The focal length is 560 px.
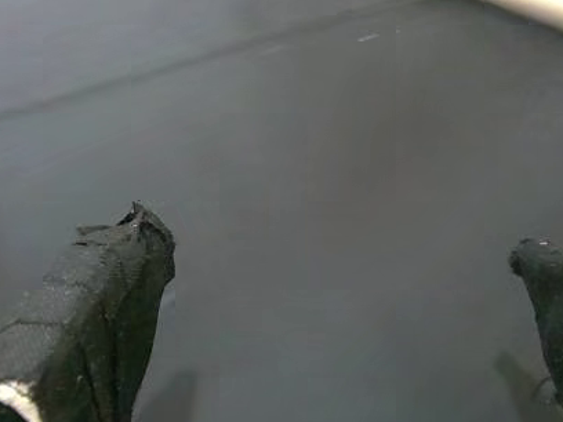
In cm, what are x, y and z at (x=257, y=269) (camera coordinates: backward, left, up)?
(-17.2, 0.7, -1.7)

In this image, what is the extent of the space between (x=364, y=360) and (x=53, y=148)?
14.4 centimetres

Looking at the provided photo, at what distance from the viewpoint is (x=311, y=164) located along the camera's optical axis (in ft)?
0.67

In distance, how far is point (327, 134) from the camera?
0.22 metres

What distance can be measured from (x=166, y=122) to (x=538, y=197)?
14.4cm

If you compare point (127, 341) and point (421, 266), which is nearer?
point (127, 341)

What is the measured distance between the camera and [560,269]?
0.09m

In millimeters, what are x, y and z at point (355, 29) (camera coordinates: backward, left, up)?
(-274, -37, 90)

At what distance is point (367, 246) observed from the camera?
0.18 metres

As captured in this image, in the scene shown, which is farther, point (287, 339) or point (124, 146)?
point (124, 146)

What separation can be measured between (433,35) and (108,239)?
0.22 meters

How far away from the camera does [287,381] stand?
0.15 meters

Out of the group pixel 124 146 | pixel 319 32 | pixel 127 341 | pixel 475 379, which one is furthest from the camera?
pixel 319 32

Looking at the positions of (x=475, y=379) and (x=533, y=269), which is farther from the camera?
(x=475, y=379)

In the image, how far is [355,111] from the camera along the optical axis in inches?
8.96

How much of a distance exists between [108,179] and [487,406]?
14.4cm

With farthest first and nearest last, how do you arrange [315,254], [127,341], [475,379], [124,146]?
[124,146] → [315,254] → [475,379] → [127,341]

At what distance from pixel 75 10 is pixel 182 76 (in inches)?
3.92

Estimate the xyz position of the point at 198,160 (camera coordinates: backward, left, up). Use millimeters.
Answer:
(-211, 31, 19)

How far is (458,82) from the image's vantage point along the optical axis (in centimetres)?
23.6

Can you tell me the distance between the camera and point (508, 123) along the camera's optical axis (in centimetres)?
21.4

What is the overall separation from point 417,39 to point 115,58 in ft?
0.47

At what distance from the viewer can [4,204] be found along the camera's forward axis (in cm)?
19.6
